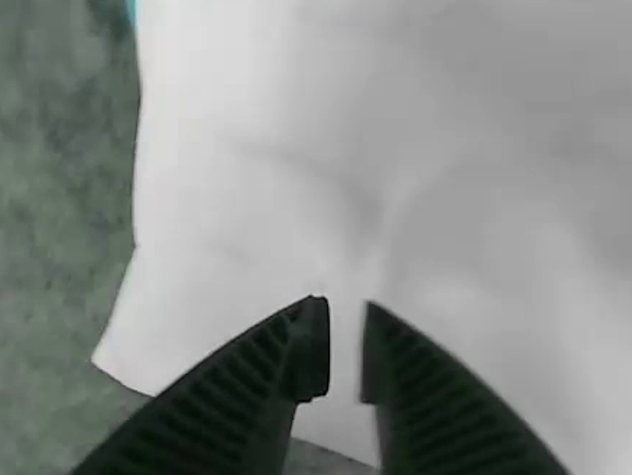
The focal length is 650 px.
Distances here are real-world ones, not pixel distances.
Euclidean distance pixel (86, 433) to pixel (534, 138)	18.4 centimeters
Euclidean distance pixel (297, 67) to pixel (33, 186)	8.6 centimeters
Euclidean distance pixel (314, 186) to pixel (618, 194)	8.6 centimeters
pixel (90, 170) depth (from camera)	19.5 centimeters
